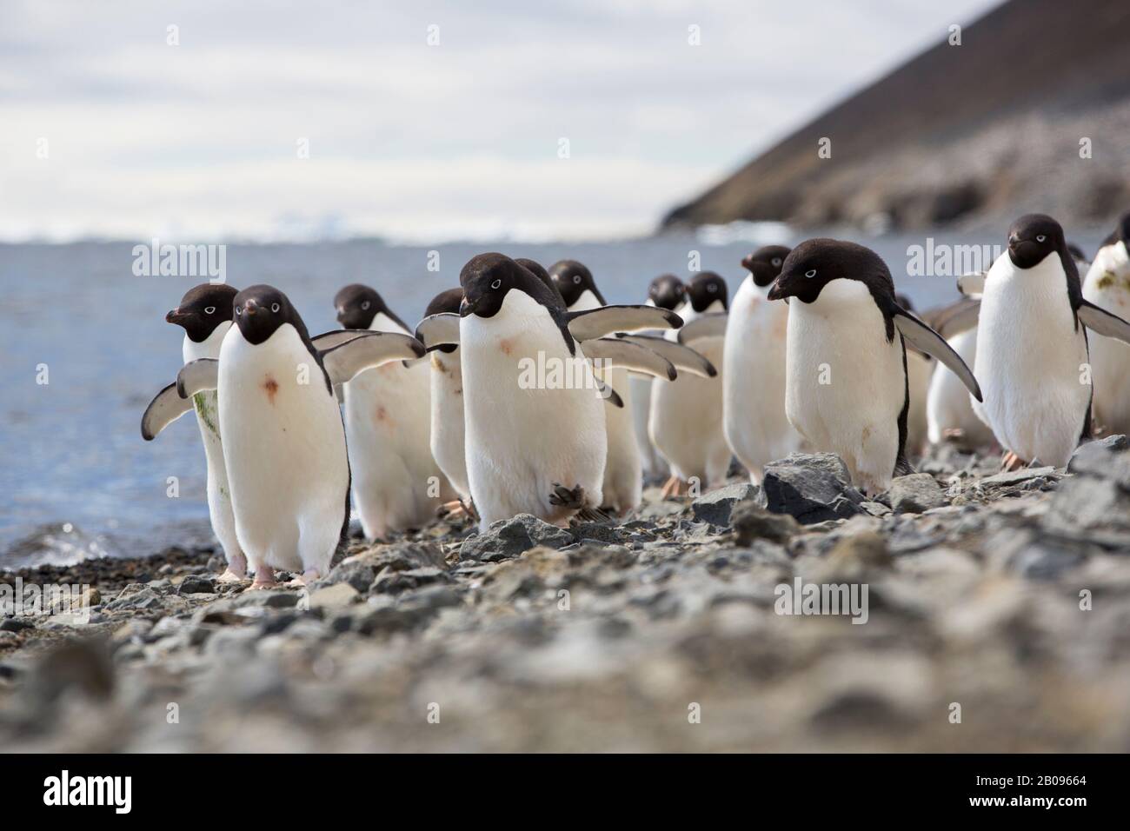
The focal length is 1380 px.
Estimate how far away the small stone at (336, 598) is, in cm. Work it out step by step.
Edges: (307, 603), (358, 592)
Actual size ≈ 16.9 cm
Apparent size = √((358 - 307)² + (603 - 592)²) = 52 px
Distance from the camera = focal length · actual size / apparent size = 1380 · 16.9 / 52 = 448.5 cm
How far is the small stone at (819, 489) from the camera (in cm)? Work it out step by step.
Edges: (763, 496), (863, 496)
Actual size ≈ 37.8 cm
Apparent size = 863 - 763 = 100 px
Distance from the camera = focal length · actual size / apparent size = 1380 · 37.8 / 100 = 521.6 cm
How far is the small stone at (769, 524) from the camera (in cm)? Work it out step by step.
Edges: (731, 527), (798, 525)
Actual size ≈ 22.0 cm
Apparent size = √((798 - 731)² + (527 - 525)²) = 67 px
Distance from the camera = focal length · actual size / apparent size = 1380 · 22.0 / 67 = 453.1 cm
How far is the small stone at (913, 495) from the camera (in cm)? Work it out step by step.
Edges: (887, 497), (946, 497)
Actual size ≈ 23.3 cm
Apparent size = 946 - 887 = 59 px
Distance from the camera = focal length · actual size / apparent size = 1380 · 23.3 / 59 = 545.0 cm
